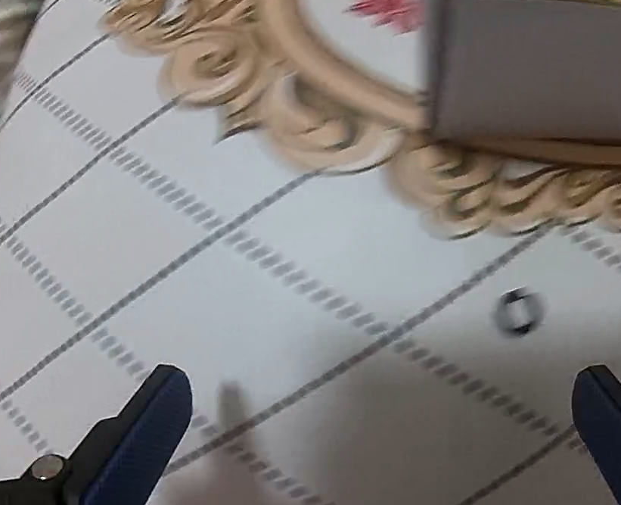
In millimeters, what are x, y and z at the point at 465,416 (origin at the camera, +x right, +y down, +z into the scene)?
(45, 50, 127)

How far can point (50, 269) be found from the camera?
165 millimetres

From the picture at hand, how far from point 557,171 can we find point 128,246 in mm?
151

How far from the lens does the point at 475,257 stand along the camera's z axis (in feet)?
0.445

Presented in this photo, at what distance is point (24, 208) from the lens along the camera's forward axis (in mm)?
174

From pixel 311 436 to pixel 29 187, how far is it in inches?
6.08

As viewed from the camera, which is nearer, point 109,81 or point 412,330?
point 412,330

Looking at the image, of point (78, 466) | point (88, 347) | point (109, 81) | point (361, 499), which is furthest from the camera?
point (109, 81)

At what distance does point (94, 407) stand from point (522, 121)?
0.175m

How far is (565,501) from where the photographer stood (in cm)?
11.5

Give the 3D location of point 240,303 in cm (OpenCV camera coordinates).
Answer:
(-2.3, 1.6, 14.8)

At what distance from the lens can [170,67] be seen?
17.2cm

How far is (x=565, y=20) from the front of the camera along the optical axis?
78 millimetres

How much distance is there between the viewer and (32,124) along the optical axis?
0.183m

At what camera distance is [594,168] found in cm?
13.2

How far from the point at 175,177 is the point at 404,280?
8.8 centimetres

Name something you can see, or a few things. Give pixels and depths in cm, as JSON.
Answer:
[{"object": "round table", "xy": [300, 247], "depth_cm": 14.7}, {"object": "beige scroll medallion", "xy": [256, 22], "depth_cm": 16.8}]

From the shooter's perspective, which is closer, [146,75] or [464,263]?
[464,263]
